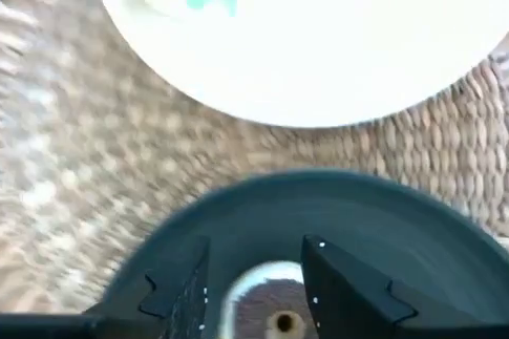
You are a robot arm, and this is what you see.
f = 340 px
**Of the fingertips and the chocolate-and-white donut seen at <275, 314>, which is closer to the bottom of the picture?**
The chocolate-and-white donut seen at <275, 314> is nearer the bottom of the picture than the fingertips.

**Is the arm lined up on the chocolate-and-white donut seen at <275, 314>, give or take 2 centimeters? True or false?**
false

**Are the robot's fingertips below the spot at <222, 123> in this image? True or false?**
True.

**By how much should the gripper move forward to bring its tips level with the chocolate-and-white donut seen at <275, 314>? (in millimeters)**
Close to 18 millimeters.

